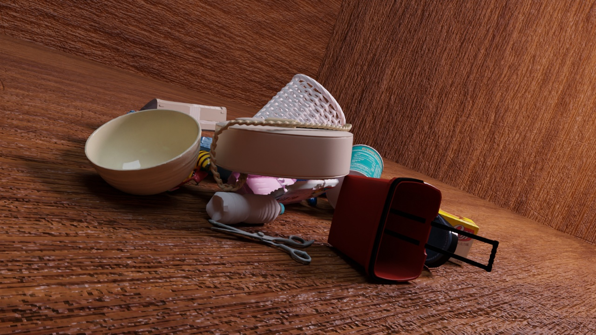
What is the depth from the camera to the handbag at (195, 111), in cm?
99.4
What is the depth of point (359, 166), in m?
0.848
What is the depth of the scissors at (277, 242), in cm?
58.2
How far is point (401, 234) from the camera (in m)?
0.536
